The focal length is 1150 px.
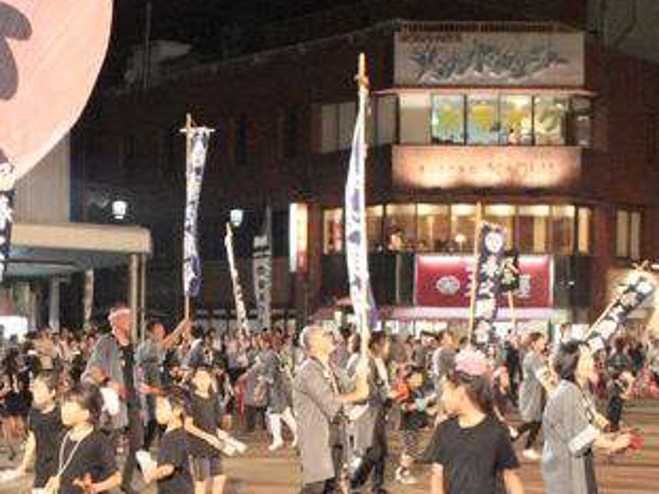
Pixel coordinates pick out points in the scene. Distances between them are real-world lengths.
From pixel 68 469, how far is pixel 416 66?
105 ft

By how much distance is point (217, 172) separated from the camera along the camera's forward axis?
43767mm

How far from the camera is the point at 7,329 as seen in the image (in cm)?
3126

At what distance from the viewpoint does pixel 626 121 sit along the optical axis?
4082 cm

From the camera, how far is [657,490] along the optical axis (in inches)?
571

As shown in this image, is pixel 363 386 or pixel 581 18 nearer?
pixel 363 386

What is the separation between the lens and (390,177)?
37933 mm

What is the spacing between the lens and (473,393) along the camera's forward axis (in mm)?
6649

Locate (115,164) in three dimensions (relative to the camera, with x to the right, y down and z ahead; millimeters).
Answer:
(-8988, -3495, 48245)

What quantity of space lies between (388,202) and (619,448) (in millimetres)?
29872

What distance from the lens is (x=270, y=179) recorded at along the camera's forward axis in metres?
41.9

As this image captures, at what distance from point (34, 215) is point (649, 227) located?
22.3 meters

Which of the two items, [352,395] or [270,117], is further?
[270,117]

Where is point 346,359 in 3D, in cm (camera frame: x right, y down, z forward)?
(22, 152, 1567)

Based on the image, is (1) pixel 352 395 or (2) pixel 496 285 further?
(2) pixel 496 285

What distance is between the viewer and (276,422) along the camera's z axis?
61.5 feet

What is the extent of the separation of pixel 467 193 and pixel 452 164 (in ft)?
3.51

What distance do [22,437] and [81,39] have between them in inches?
578

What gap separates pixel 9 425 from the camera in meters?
18.0

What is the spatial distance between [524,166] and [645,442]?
18545 mm

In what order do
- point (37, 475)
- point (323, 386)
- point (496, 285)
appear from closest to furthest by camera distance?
1. point (37, 475)
2. point (323, 386)
3. point (496, 285)

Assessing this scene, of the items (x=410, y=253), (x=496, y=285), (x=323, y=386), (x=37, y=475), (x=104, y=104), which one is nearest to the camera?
(x=37, y=475)

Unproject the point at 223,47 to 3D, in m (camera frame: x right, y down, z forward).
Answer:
(-4.24, -7.86, 46.32)
